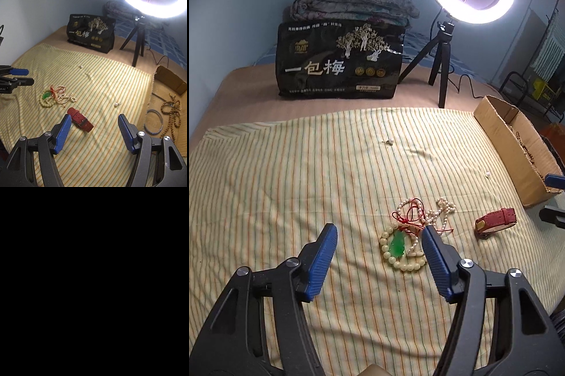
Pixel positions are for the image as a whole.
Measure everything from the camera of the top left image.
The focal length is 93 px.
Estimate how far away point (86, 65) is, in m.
0.32
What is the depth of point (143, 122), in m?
0.15
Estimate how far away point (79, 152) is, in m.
0.17
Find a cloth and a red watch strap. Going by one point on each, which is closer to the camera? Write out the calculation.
Cloth: pixel (101, 81), depth ≈ 28.0 cm
Red watch strap: pixel (80, 121), depth ≈ 16.3 cm
Depths: 16.3 < 28.0
Closer to the camera: red watch strap
